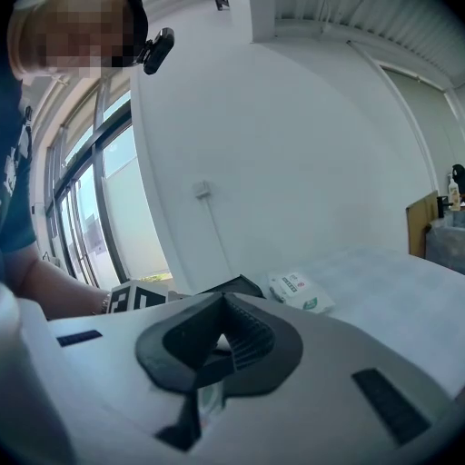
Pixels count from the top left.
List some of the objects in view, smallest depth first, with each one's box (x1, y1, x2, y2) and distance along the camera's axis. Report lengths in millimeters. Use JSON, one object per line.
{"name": "white wipes packet", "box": [269, 272, 334, 313], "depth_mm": 308}
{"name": "black tray", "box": [200, 275, 264, 299], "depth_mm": 408}

